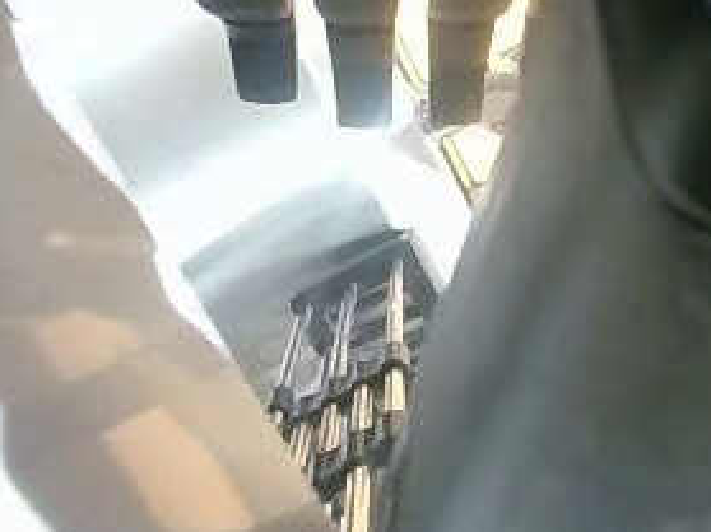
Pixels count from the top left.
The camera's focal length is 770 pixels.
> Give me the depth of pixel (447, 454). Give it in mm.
Approx. 72 mm.
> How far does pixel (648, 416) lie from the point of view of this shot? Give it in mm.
Approx. 55 mm.
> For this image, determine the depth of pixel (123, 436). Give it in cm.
Approx. 11.9 cm.
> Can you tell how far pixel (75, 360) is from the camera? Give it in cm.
Approx. 12.3 cm.
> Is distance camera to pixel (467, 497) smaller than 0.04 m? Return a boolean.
False
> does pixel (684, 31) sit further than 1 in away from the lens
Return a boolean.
True
